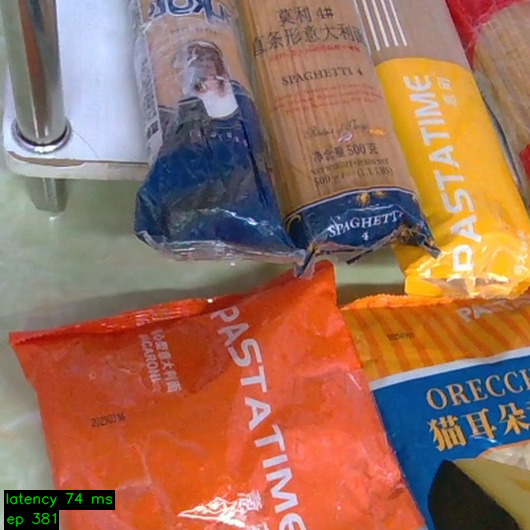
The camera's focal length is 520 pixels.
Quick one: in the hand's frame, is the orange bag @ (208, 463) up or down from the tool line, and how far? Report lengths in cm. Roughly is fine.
Measured in the wrist cam image, the orange bag @ (208, 463)'s vertical distance from the end effector's aim line is 11 cm down.
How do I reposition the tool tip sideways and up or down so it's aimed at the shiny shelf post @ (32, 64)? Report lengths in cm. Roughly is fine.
The planar move that aligns the end effector with the shiny shelf post @ (32, 64) is 8 cm to the left and 5 cm up.
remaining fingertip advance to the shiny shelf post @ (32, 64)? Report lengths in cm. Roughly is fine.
Measured along the approach axis, the fingertips are short of the shiny shelf post @ (32, 64) by 18 cm.
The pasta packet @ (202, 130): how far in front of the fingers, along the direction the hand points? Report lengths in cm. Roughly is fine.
The pasta packet @ (202, 130) lies ahead of the gripper tips, along the gripper axis, by 19 cm.
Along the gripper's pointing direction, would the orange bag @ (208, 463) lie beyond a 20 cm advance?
No
